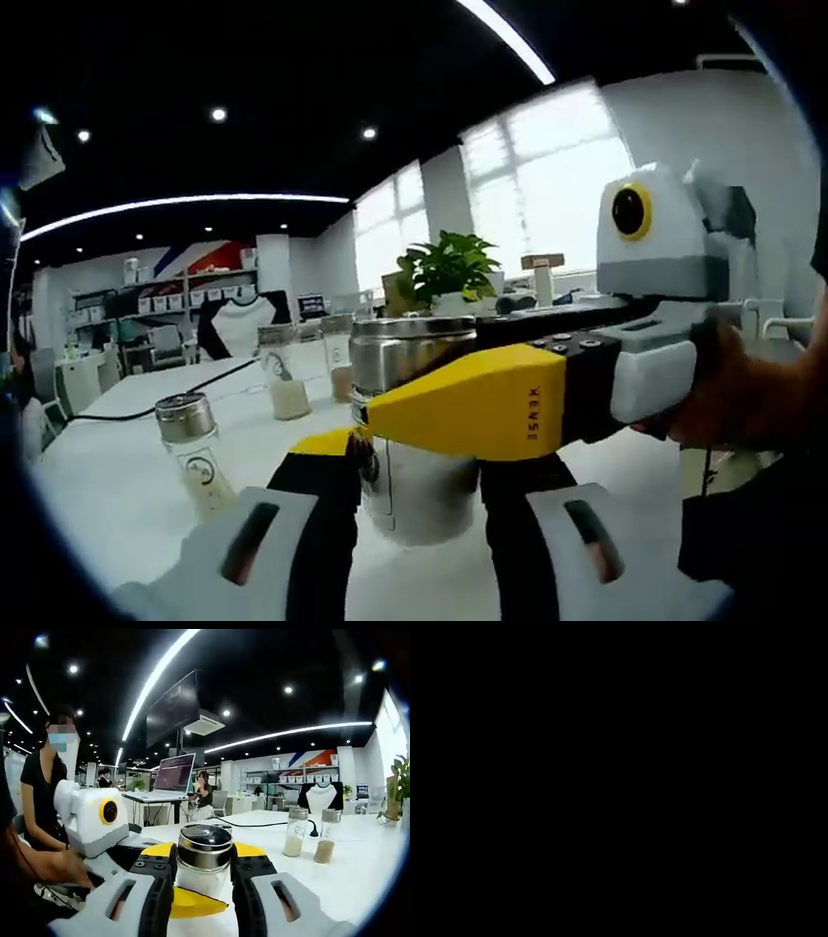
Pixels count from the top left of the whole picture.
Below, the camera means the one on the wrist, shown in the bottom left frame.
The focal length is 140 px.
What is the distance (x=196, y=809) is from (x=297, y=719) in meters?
3.645

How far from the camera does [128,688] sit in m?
2.051

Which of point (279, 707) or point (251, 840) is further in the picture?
point (279, 707)

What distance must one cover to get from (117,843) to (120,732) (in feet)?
17.235

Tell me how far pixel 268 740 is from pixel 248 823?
198.38 inches

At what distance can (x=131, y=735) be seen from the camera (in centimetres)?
433.9

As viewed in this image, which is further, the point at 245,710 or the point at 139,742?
the point at 139,742

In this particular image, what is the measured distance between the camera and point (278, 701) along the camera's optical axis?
2.376 m

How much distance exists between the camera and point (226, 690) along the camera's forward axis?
7.741 ft

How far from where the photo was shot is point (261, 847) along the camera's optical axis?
33.6cm

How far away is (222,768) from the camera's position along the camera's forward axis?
19.877ft

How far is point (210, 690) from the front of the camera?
94.17 inches

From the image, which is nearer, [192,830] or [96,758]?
[192,830]

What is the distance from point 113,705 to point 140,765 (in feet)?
12.979

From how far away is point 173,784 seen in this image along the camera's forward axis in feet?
2.541

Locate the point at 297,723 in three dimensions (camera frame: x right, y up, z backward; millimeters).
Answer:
(2822, 1788, -3062)

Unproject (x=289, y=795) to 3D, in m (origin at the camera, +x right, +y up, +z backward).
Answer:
(2.790, -0.406, -3.742)
